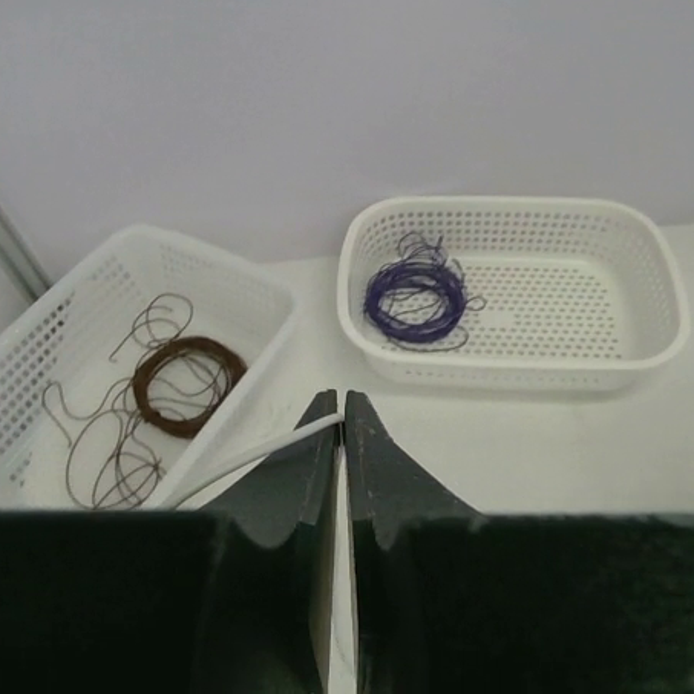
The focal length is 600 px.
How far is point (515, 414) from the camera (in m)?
0.64
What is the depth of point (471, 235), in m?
0.75
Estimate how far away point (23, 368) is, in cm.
63.8
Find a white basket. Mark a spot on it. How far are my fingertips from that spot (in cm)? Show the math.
Where the fingertips would meet: pixel (341, 405), depth: about 14.9 cm
White basket: pixel (578, 279), depth: about 74.0 cm
Ahead = object depth - fingertip depth = 74.0 - 14.9 = 59.1 cm
Right of the fingertips: about 28.5 cm
Down from the fingertips: about -8.6 cm
Distance = sqrt(ahead^2 + right^2 + down^2) = sqrt(59.1^2 + 28.5^2 + (-8.6)^2) = 66.2 cm
